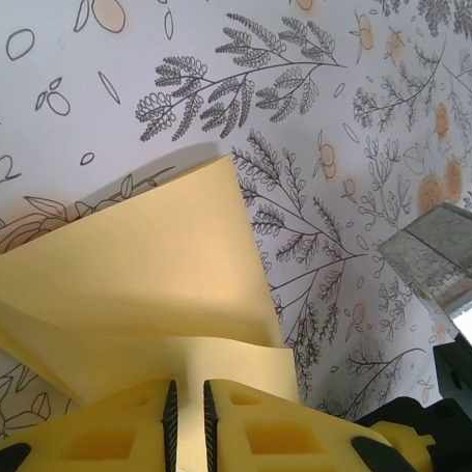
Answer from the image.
Is the folded paper at (x=129, y=270) on the left or right of the gripper as seen in the photo?
A: left B: right
-> A: left
Looking down the gripper's axis, how far ahead of the tips is the folded paper at (x=129, y=270)?
-> 0.02 metres
